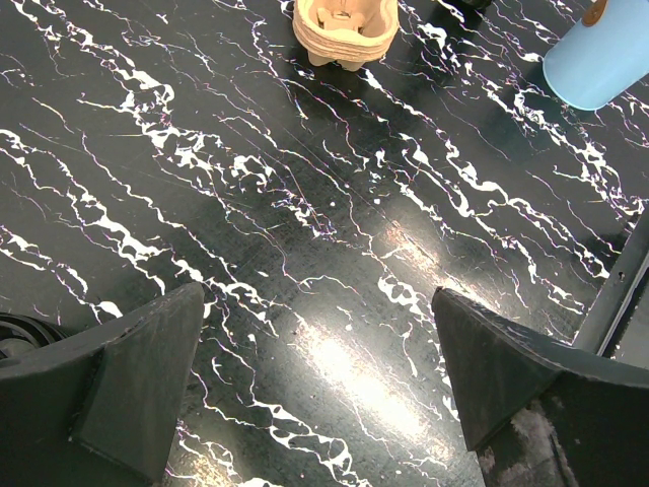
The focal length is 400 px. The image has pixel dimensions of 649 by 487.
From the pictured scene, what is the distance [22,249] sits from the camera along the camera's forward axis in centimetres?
34.0

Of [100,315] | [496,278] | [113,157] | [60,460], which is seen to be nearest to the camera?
[60,460]

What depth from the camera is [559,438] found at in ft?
0.237

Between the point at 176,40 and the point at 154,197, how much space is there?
0.618 ft

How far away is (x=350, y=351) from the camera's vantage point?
370 mm

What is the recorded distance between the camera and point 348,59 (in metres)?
0.414

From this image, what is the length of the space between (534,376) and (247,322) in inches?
11.98

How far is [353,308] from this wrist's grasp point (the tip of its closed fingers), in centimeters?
23.8

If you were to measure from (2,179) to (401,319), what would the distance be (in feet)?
1.281

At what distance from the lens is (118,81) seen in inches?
15.85

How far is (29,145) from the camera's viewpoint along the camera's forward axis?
0.366 m

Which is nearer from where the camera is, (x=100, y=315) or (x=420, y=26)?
(x=100, y=315)

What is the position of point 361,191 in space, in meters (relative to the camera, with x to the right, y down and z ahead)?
(0.038, -0.059, 0.421)

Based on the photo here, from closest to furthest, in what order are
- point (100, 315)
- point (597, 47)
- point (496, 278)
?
point (100, 315) < point (496, 278) < point (597, 47)

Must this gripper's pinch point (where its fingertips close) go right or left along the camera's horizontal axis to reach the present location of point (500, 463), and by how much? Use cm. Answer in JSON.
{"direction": "right", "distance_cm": 4.5}

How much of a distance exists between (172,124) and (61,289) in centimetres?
18.8

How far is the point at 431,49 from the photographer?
19.66 inches

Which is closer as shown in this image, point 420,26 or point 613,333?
point 613,333

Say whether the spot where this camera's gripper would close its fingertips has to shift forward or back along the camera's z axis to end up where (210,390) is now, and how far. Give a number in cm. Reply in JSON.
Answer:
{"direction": "forward", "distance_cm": 18.8}

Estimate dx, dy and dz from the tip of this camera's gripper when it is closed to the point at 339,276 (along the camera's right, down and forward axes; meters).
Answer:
(0.015, 0.009, 0.240)

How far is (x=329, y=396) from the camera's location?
0.355 metres

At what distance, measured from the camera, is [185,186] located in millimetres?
385

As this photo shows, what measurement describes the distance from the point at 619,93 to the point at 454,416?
0.501 meters

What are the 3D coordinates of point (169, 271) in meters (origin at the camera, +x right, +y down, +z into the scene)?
(-0.142, 0.022, 0.359)

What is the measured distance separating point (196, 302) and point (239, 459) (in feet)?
0.804

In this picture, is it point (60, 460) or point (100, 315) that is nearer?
point (60, 460)

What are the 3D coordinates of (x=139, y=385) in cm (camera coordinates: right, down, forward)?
(-4.6, 3.4, 9.7)
